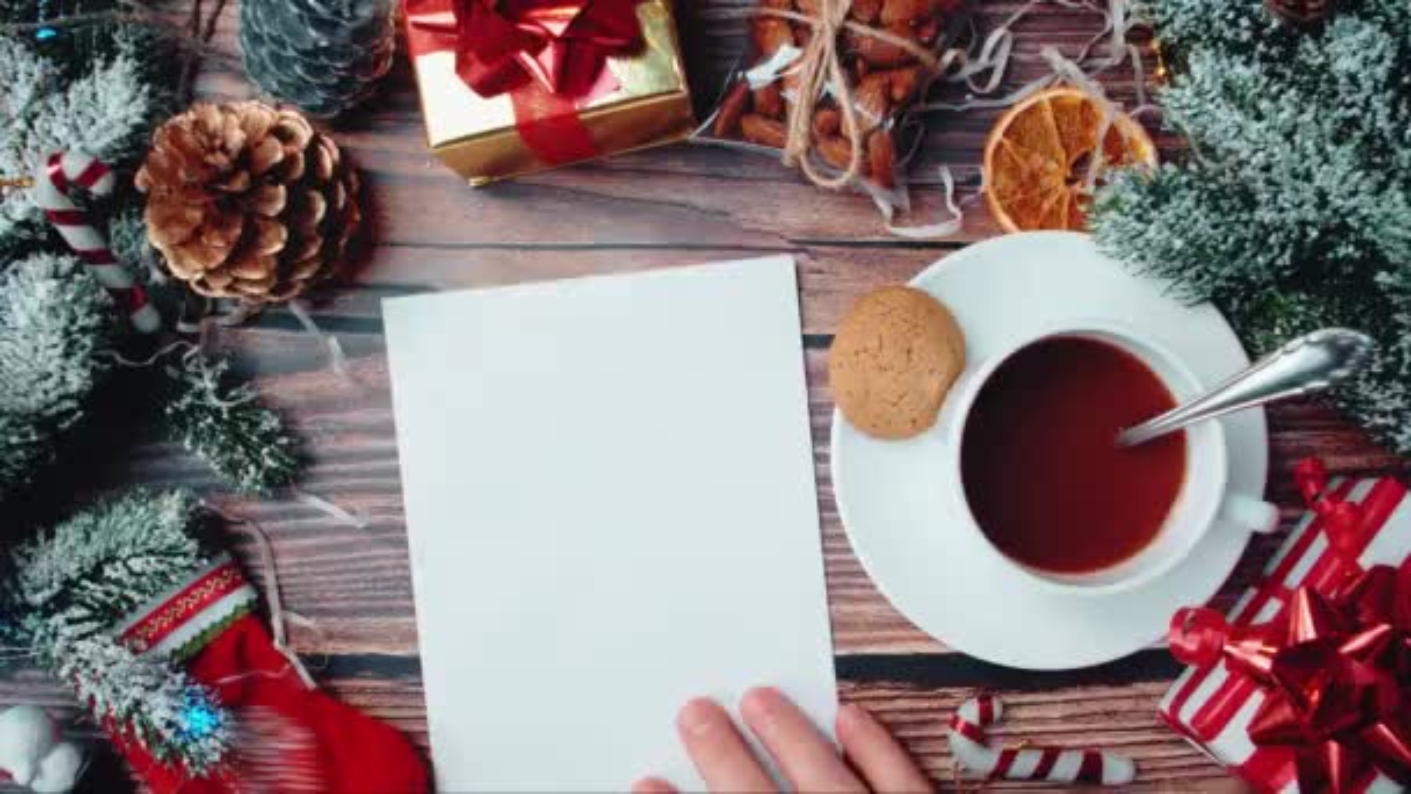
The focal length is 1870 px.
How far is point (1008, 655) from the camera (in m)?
0.624
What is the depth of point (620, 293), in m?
0.651
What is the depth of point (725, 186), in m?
0.652
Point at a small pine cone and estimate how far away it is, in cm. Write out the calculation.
Location: (247, 200)
Endpoints: (147, 159), (346, 242)
Apparent size = sqrt((346 - 147)^2 + (242 - 159)^2) = 216 px
Physical size: about 7.1 cm
Distance from the camera = focal length * physical size / apparent size = 1870 * 7.1 / 216 = 61.5 cm
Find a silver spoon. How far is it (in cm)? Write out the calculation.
Location: (1268, 381)
Endpoints: (1117, 442), (1370, 340)
Apparent size = sqrt((1370 - 1117)^2 + (442 - 340)^2) = 273 px
Physical size: about 7.9 cm
Distance from the camera = focal length * physical size / apparent size = 1870 * 7.9 / 273 = 54.1 cm
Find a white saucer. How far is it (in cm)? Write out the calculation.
Location: (931, 516)
Endpoints: (968, 651), (1103, 256)
Apparent size = sqrt((1103 - 968)^2 + (651 - 256)^2) = 417 px
Physical size: about 13.8 cm
Distance from the camera = focal length * physical size / apparent size = 1870 * 13.8 / 417 = 61.9 cm
